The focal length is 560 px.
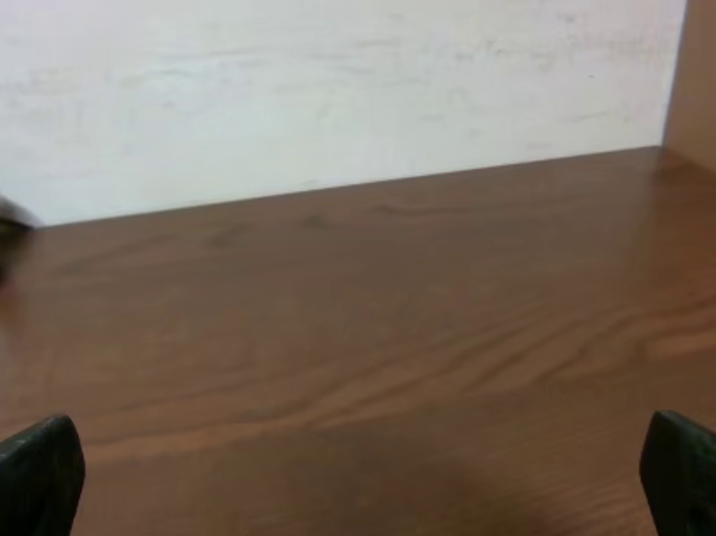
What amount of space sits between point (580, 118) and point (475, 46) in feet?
0.485

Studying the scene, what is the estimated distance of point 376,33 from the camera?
0.522 metres

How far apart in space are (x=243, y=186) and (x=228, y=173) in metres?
0.021

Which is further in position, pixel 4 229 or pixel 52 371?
pixel 4 229

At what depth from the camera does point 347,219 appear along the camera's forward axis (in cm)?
52.5

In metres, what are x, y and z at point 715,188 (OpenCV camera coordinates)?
(0.343, -0.077, 0.529)

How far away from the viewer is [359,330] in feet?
1.239

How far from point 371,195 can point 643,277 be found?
10.47 inches

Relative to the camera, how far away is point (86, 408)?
33.2cm

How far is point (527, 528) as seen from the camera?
24.5cm

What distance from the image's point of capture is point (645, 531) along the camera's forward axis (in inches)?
9.44

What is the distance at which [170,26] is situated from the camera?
0.490 meters

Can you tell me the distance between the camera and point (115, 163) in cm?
54.1

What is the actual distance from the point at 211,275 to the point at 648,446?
39.8 cm

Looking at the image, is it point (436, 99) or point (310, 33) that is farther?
point (436, 99)

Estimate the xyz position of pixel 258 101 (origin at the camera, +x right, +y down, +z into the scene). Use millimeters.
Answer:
(-96, -161, 534)

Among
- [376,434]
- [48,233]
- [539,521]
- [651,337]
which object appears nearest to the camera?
[539,521]

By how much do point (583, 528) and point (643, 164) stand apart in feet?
1.518

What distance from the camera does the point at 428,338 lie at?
1.198 ft

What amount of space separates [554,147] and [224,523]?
516 mm

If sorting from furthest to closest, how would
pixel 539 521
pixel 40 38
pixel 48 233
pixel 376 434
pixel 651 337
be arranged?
pixel 48 233 → pixel 40 38 → pixel 651 337 → pixel 376 434 → pixel 539 521

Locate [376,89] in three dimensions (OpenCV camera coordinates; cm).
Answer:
(1.9, -17.7, 54.7)

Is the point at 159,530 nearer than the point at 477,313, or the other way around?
the point at 159,530
